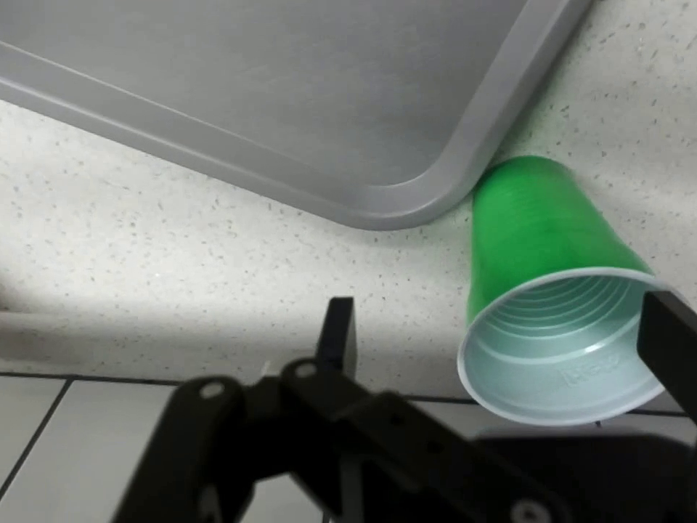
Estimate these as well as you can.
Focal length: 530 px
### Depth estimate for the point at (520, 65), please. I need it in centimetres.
Approximately 24.0 centimeters.

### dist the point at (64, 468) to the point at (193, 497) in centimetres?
34.2 centimeters

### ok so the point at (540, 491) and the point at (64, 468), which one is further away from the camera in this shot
Probably the point at (64, 468).

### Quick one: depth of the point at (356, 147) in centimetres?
28.2 centimeters.

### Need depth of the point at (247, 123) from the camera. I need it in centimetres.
The camera is 28.0 centimeters from the point at (247, 123).

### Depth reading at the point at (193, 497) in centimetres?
That's 8.2 centimeters.

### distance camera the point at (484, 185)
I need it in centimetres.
That's 28.0 centimeters.

